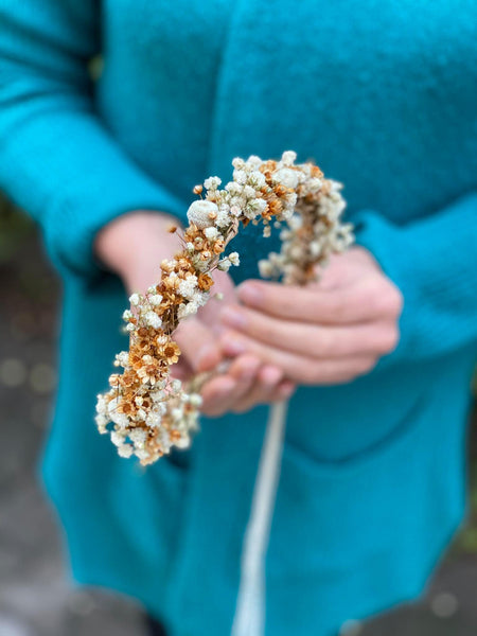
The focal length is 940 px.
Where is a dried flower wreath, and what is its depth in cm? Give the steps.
Pixel: (191, 282)
Opposite edges: (110, 435), (305, 163)
Span in pixels = √((305 − 110)² + (435 − 163)²) = 335 px
Actual span ≈ 16.0 cm
Distance = focal length × actual span / span in pixels = 940 × 16.0 / 335 = 44.9 cm
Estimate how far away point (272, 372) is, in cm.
63.7
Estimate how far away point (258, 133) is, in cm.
64.7
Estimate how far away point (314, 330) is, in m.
0.638
